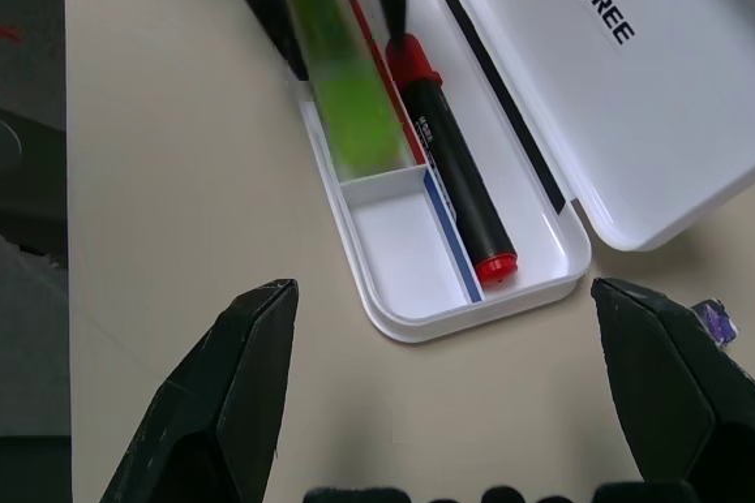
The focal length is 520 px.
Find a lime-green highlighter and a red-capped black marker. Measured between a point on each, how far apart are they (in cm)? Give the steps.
Lime-green highlighter: pixel (365, 134), depth ≈ 20.8 cm
Red-capped black marker: pixel (481, 229), depth ≈ 18.9 cm
Gap in the image plane ≈ 6.0 cm
Depth gap = 20.8 - 18.9 = 1.9 cm
Straight-line distance = √(gap in the image plane² + depth gap²) = √(6.0² + 1.9²) = 6.3 cm
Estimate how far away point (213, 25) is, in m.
0.242
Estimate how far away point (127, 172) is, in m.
0.205
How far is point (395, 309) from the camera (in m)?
0.185
